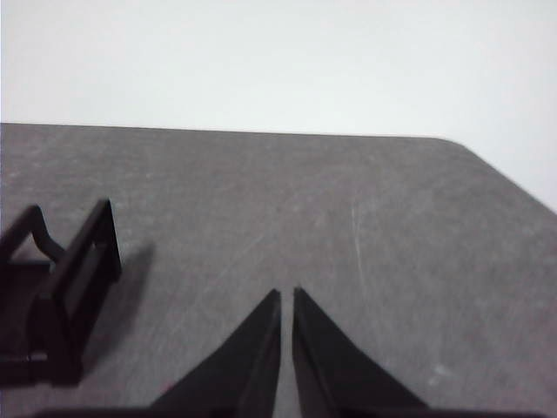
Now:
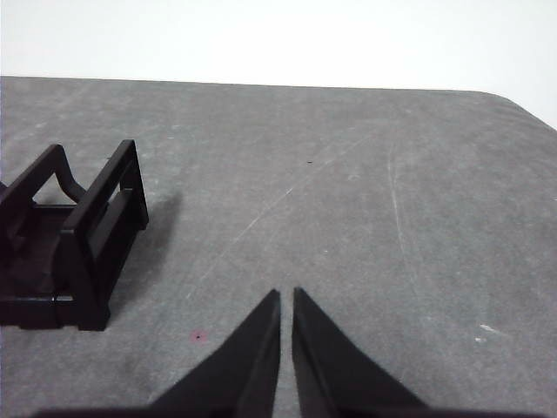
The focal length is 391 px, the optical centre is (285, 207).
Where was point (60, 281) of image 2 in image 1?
[34, 340]
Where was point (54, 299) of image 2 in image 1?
[28, 358]
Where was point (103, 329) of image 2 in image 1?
[76, 386]
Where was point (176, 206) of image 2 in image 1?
[149, 257]
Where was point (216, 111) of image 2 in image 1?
[189, 158]
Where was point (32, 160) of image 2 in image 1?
[6, 212]
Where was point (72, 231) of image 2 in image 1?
[50, 295]
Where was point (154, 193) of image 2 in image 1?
[127, 244]
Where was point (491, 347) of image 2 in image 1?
[443, 389]
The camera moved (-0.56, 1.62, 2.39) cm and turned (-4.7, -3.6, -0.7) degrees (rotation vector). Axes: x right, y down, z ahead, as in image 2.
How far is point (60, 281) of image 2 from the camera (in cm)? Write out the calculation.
Same point in image 1: (34, 340)
Lens distortion: small
Corrected for the turn = (34, 340) rotated by (4.7, 3.6, 0.7) degrees = (71, 298)
Parallax in y = 298 - 281 = 17 px
Pixels from centre = 298 - 207 = 91 px
Depth = (focal length × move down - pixels from centre × move ahead) / parallax = (391 × 1.62 - 91 × 2.39) / 17 = (633.42 - 217.49) / 17 = 415.93 / 17 = 24.5 cm
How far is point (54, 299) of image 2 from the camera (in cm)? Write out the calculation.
Same point in image 1: (28, 358)
Lens distortion: small
Corrected for the turn = (28, 358) rotated by (4.7, 3.6, 0.7) degrees = (67, 315)
Parallax in y = 315 - 299 = 16 px
Pixels from centre = 315 - 207 = 108 px
Depth = (focal length × move down - pixels from centre × move ahead) / parallax = (391 × 1.62 - 108 × 2.39) / 16 = (633.42 - 258.12) / 16 = 375.3 / 16 = 23.5 cm
